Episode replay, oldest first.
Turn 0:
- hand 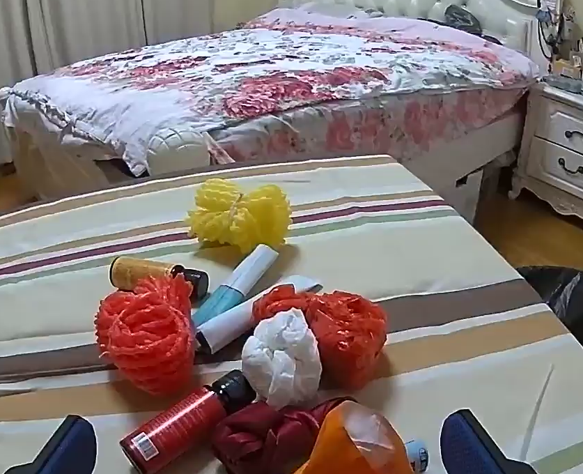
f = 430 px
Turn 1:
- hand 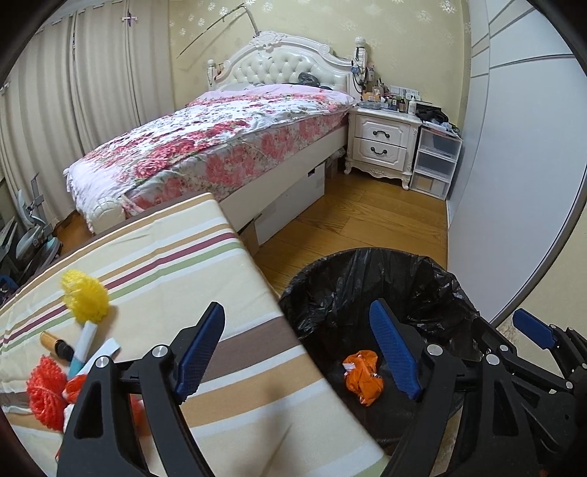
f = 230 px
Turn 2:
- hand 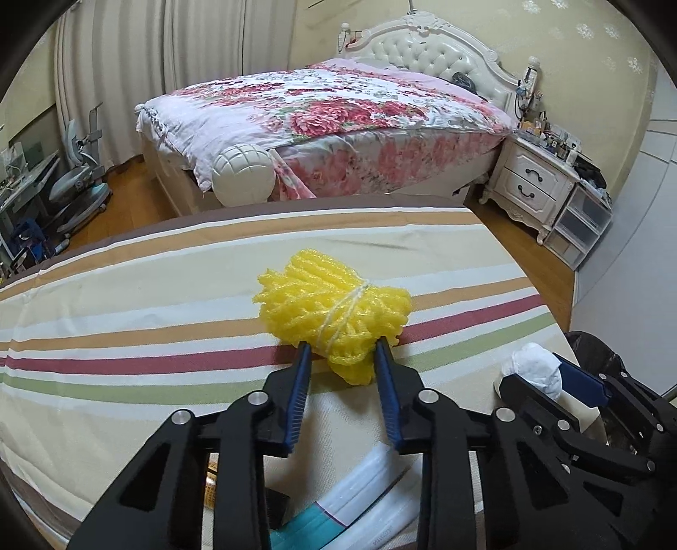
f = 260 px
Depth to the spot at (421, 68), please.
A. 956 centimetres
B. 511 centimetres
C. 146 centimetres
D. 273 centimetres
C.
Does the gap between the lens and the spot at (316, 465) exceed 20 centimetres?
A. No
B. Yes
A.
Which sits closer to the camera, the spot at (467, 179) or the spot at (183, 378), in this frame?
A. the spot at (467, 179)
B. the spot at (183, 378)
B.
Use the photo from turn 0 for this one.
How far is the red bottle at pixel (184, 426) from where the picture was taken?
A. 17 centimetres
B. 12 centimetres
A.
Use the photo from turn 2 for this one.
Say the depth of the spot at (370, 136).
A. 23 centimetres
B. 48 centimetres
B.
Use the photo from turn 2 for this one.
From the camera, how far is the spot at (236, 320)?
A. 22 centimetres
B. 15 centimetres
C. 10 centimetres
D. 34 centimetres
B.
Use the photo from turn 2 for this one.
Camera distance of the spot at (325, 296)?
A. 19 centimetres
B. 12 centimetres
B.
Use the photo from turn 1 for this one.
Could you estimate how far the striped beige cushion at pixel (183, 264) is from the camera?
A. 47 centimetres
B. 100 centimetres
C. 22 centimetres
C.
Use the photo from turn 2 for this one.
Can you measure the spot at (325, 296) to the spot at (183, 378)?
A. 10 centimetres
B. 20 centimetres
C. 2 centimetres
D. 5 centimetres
A.
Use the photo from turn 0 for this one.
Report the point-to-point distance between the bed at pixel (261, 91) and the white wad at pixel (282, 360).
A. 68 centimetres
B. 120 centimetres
A.
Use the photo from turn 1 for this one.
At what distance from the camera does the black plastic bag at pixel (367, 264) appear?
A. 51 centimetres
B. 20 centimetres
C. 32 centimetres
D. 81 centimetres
C.
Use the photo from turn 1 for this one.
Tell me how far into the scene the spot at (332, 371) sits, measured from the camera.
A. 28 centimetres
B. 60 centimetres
A.
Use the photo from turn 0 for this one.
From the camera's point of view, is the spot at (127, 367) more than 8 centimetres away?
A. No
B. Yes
B.
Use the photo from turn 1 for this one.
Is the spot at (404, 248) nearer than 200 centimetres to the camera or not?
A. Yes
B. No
A.
